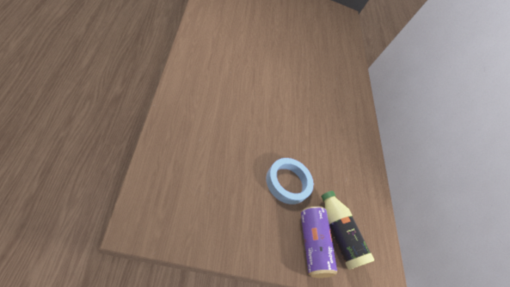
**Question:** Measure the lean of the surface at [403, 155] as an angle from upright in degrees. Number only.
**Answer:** 0

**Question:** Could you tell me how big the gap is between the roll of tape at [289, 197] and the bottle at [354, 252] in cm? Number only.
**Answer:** 2.3

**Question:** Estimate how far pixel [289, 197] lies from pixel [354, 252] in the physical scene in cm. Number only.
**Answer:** 16.7

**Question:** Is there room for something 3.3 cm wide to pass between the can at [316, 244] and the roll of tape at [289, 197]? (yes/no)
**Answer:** no

